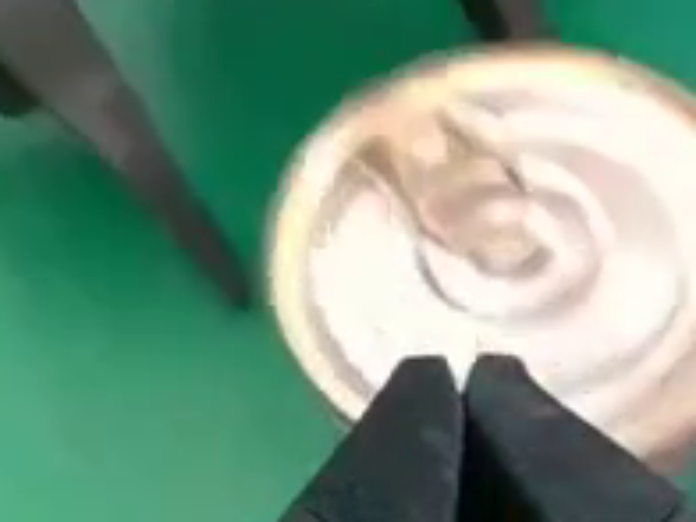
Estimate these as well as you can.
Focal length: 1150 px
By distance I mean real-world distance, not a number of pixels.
Input: How far off is point (97, 474) from point (150, 417)?
Output: Between point (150, 417) and point (97, 474), the distance is 1.6cm.
Input: How far is point (83, 197) located from point (122, 438)?
Output: As the crow flies, point (83, 197) to point (122, 438) is 6.9cm.
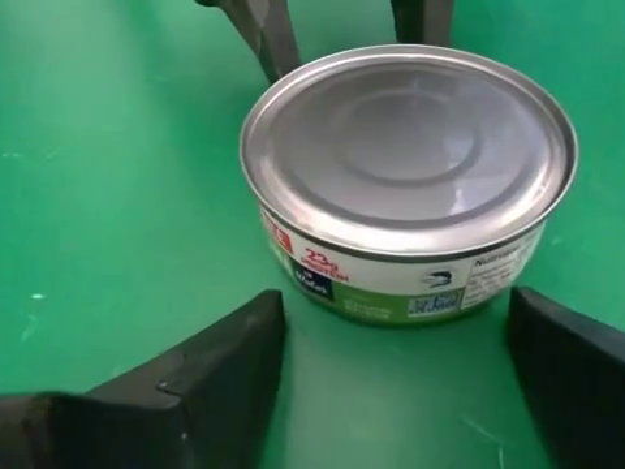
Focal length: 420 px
Input: How far off is point (208, 338) from the side wall located at (313, 280)?
Output: Between the side wall located at (313, 280) and point (208, 338), the distance is 2.7cm.
Input: How far is point (0, 98) located from point (348, 170)?
Output: As the crow flies, point (0, 98) to point (348, 170) is 17.2cm.
